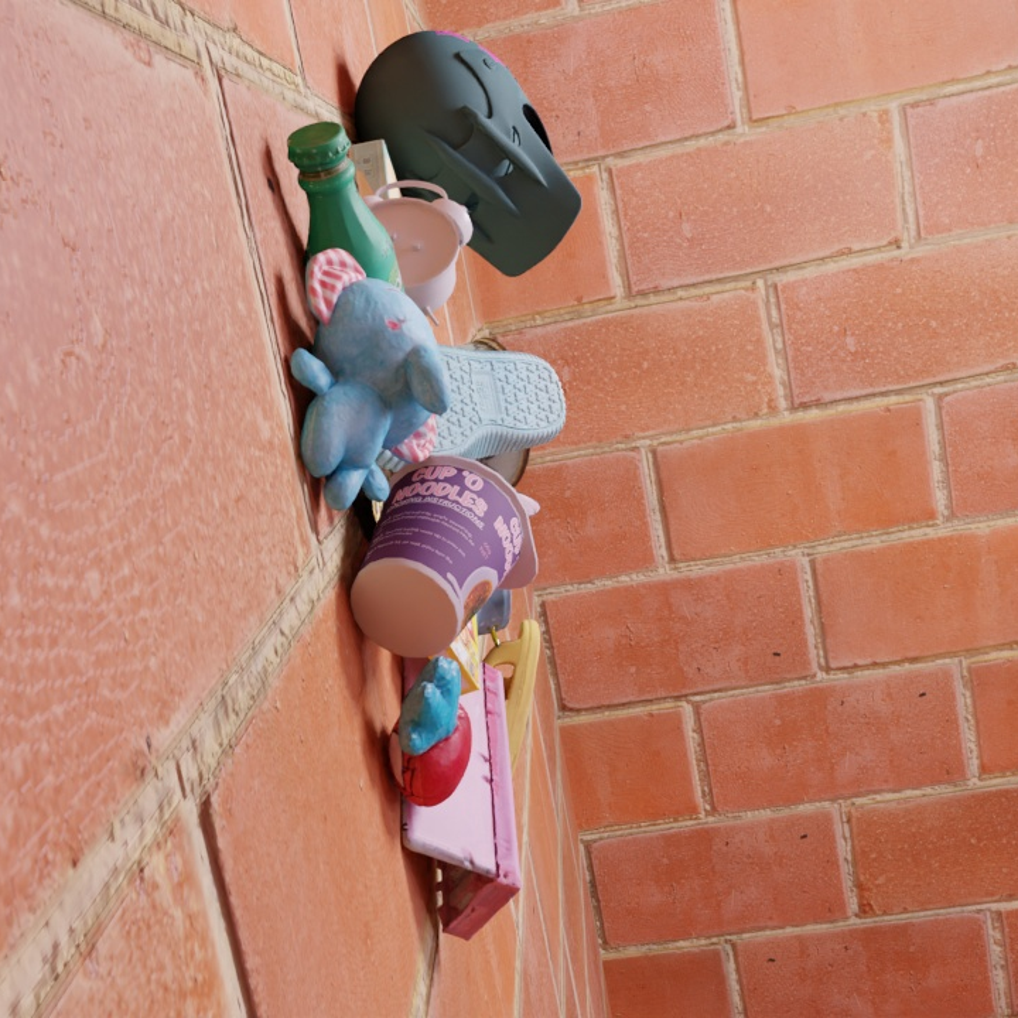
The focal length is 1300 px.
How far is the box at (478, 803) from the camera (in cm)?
109.0
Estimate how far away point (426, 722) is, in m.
0.93
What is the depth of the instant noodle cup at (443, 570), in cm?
96.2
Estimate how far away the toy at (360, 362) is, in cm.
90.3
